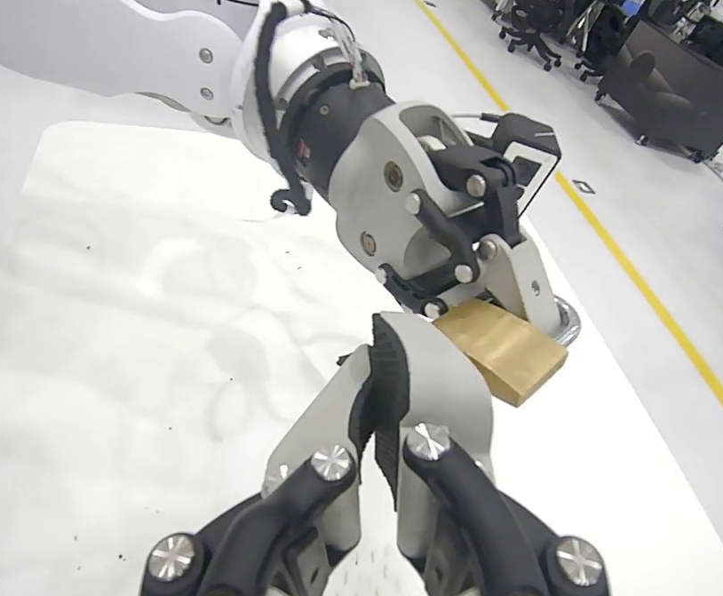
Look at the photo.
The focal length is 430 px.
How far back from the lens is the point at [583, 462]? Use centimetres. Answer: Around 36.7 centimetres
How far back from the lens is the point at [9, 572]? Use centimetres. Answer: Around 21.4 centimetres
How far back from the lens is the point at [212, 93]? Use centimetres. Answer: Around 22.0 centimetres
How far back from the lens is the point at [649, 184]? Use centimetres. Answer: Around 293.5 centimetres
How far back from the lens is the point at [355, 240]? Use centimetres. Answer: Around 21.2 centimetres
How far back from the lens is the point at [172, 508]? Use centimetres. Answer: Around 25.9 centimetres
